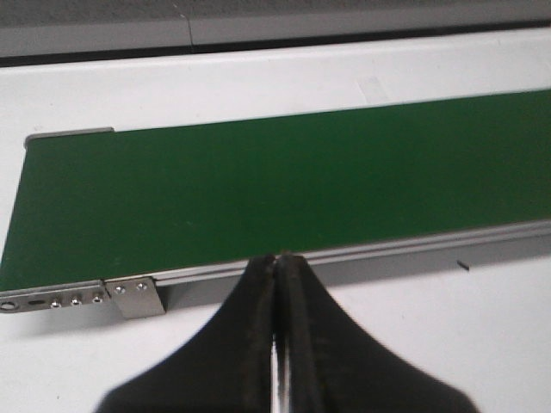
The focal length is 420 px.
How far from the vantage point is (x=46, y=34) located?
52.5 centimetres

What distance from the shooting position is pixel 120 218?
342 mm

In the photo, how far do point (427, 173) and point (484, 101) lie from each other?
0.126 m

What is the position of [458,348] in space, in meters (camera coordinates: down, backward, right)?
(0.136, -0.359, 0.154)

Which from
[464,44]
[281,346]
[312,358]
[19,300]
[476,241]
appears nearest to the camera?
[312,358]

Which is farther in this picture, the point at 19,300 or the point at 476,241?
the point at 476,241

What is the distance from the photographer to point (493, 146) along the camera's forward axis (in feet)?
1.325

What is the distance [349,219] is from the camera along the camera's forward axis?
34.9cm

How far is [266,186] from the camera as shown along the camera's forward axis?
1.207 feet

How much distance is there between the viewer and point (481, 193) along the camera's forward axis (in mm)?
370

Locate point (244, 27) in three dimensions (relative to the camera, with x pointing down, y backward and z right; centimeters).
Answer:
(-21.1, -56.1, -4.3)

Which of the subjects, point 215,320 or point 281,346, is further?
point 281,346

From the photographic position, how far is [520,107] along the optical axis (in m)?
0.438

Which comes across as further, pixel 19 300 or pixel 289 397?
pixel 19 300

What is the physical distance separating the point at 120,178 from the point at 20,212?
80mm

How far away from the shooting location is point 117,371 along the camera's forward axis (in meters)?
0.339

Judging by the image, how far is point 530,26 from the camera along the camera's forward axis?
64.9 centimetres

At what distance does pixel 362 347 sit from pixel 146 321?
0.328 m

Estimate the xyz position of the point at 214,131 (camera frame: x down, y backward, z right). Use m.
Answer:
(-0.054, -0.404, -0.059)

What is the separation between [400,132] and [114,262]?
281 mm

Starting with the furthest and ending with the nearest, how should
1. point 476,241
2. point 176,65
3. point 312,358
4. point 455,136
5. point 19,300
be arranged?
point 176,65 > point 455,136 > point 476,241 > point 19,300 > point 312,358

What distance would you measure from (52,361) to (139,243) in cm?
12.1

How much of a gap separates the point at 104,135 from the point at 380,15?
0.402m
